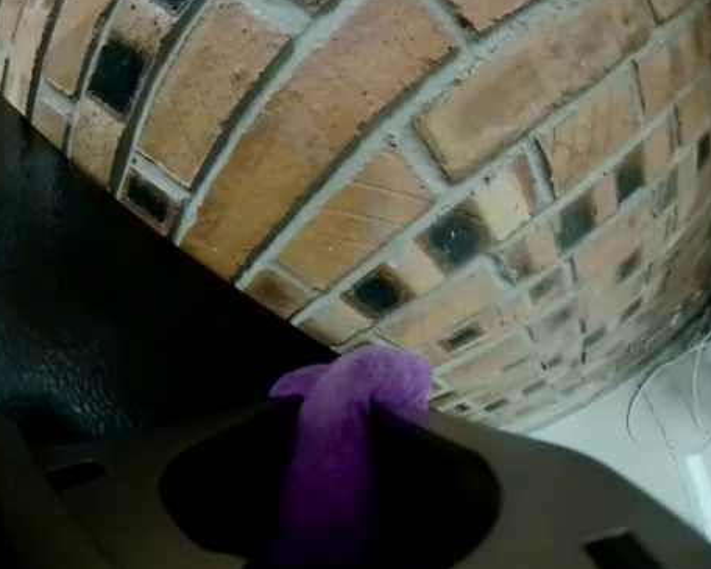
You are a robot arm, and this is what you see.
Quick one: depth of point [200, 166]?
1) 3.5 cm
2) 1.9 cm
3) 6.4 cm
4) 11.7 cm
4)
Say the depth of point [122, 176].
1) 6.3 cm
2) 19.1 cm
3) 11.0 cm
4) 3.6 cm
3)
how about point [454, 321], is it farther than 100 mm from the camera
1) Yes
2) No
1)
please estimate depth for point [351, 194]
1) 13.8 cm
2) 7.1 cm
1)
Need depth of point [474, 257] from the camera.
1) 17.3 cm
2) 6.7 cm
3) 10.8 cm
1)
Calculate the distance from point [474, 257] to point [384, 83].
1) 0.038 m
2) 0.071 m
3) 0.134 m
3)
